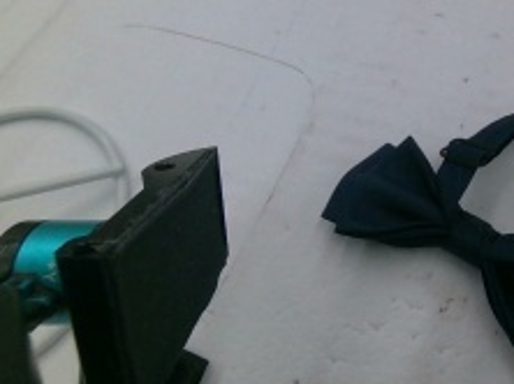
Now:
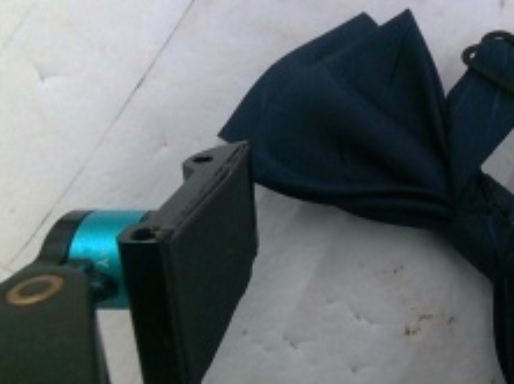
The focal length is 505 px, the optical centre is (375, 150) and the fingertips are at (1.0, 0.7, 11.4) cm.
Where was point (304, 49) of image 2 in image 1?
[359, 166]
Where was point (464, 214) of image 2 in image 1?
[454, 230]
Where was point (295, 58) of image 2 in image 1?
[354, 171]
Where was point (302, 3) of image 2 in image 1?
[353, 143]
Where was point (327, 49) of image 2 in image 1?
[371, 163]
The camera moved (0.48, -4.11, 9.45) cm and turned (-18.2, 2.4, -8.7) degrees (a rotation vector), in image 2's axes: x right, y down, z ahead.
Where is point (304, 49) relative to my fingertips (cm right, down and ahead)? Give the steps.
Match in image 1: (359, 166)
Lens distortion: small
Without the rotation = (359, 166) rotated by (18.2, -2.4, 8.7) degrees = (347, -2)
Parallax in y = -2 - 49 = -51 px
Pixels from centre = -2 - 150 = -152 px
Depth = (focal length * move down - pixels from centre * move ahead) / parallax = (505 * (-4.11) - (-152) * 9.45) / (-51) = (-2075.55 - (-1436.4)) / (-51) = -639.15 / (-51) = 12.5 cm
Right of the camera = (x - centre x) * depth / focal length = (304 - 375) * 12.5 / 505 = -1.8 cm
Down from the camera = (y - centre y) * depth / focal length = (49 - 150) * 12.5 / 505 = -2.5 cm
Offset = (right, down, depth) - fingertips = (-1.8, -2.5, 12.5) - (1.0, 0.7, 11.4) = (-2.8, -3.2, 1.1) cm
Would closing now pinch that exact spot? no
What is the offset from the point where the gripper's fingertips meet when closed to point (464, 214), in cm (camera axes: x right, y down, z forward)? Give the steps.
Match in image 1: (454, 230)
Lens distortion: small
Without the rotation = (454, 230) rotated by (18.2, -2.4, 8.7) degrees = (431, 78)
Parallax in y = 78 - 214 = -136 px
Pixels from centre = 78 - 150 = -72 px
Depth = (focal length * move down - pixels from centre * move ahead) / parallax = (505 * (-4.11) - (-72) * 9.45) / (-136) = (-2075.55 - (-680.4)) / (-136) = -1395.15 / (-136) = 10.3 cm
Right of the camera = (x - centre x) * depth / focal length = (464 - 375) * 10.3 / 505 = 1.8 cm
Down from the camera = (y - centre y) * depth / focal length = (214 - 150) * 10.3 / 505 = 1.3 cm
Offset = (right, down, depth) - fingertips = (1.8, 1.3, 10.3) - (1.0, 0.7, 11.4) = (0.8, 0.6, -1.1) cm
Would closing now pinch that exact spot? yes
